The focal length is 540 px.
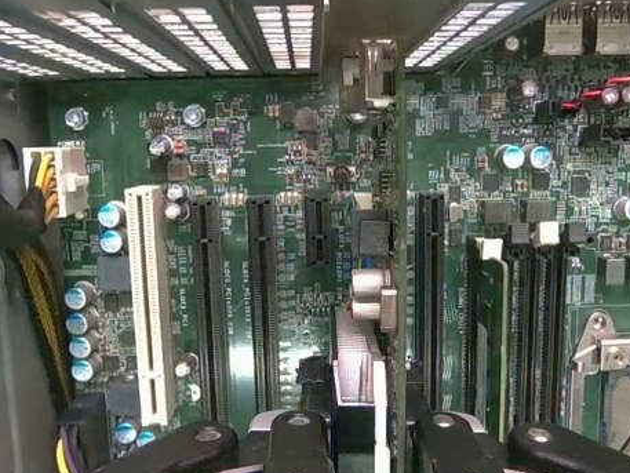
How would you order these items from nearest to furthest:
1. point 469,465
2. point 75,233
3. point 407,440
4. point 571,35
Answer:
point 469,465 < point 407,440 < point 571,35 < point 75,233

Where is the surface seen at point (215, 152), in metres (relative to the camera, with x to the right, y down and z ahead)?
(-0.036, -0.030, 0.196)

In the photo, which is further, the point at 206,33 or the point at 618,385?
the point at 618,385

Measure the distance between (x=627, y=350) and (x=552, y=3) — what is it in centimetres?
15.6

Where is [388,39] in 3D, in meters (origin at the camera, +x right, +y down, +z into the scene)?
(0.017, -0.046, 0.125)

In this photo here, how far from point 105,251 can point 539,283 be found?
160 mm

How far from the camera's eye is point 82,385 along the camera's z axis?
0.680ft

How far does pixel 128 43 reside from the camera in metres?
0.130

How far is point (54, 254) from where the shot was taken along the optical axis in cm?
19.5

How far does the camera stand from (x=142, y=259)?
7.46 inches

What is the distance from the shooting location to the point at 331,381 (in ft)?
0.423

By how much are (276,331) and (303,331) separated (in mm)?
10

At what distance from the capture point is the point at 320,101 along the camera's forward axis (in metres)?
0.194

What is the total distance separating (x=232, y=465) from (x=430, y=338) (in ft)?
0.382

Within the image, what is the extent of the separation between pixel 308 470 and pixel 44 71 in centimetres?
14.2

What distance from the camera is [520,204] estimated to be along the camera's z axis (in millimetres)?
200

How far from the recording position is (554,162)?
0.647 ft

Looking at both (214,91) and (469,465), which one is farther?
(214,91)

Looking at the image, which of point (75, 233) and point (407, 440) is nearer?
point (407, 440)

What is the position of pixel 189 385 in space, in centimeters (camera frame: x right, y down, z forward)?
(-4.7, 5.6, 20.8)

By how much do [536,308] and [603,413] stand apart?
0.171 ft

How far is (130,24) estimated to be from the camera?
0.360ft

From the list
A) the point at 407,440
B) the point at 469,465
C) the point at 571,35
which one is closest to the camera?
the point at 469,465
